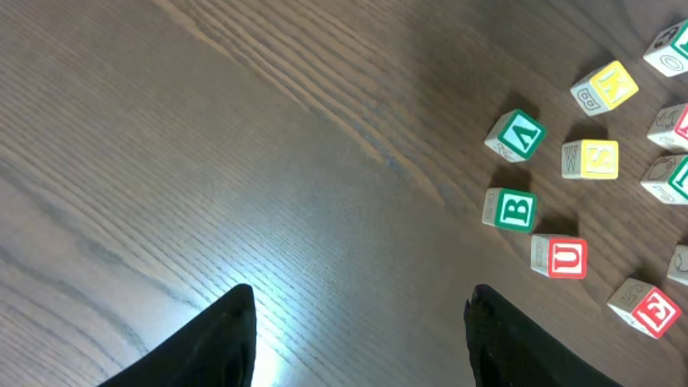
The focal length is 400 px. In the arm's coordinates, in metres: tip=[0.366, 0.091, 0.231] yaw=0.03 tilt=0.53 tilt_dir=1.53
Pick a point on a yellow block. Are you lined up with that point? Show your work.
Yellow block: pixel (613, 82)
Going straight down, the gripper lands at: (344, 228)
Offset right in the picture ≈ 0.212 m
Offset up in the picture ≈ 0.118 m
Picture right, in the arm's axes = (cos(yaw), sin(yaw)) = (cos(0.03), sin(0.03)) = (1.000, 0.030)
Picture up, in the arm's axes = (-sin(yaw), cos(yaw)) = (-0.030, 1.000)
Move = offset right · picture right + offset up · picture up = 0.212 · (1.000, 0.030) + 0.118 · (-0.030, 1.000) = (0.208, 0.124) m
Goal = tip + move = (0.366, 0.091) + (0.208, 0.124) = (0.574, 0.215) m
Distance to move = √(0.208² + 0.124²) = 0.242 m
Lined up (within 0.02 m)? 0.242 ≥ 0.02, so no
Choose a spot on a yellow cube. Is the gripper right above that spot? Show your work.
Yellow cube: pixel (591, 156)
Going straight down, the gripper lands at: (344, 228)
Offset right in the picture ≈ 0.193 m
Offset up in the picture ≈ 0.059 m
Picture right, in the arm's axes = (cos(yaw), sin(yaw)) = (cos(0.03), sin(0.03)) = (1.000, 0.030)
Picture up, in the arm's axes = (-sin(yaw), cos(yaw)) = (-0.030, 1.000)
Move = offset right · picture right + offset up · picture up = 0.193 · (1.000, 0.030) + 0.059 · (-0.030, 1.000) = (0.191, 0.065) m
Goal = tip + move = (0.366, 0.091) + (0.191, 0.065) = (0.557, 0.156) m
Distance to move = √(0.191² + 0.065²) = 0.202 m
Lined up (within 0.02 m)? 0.202 ≥ 0.02, so no
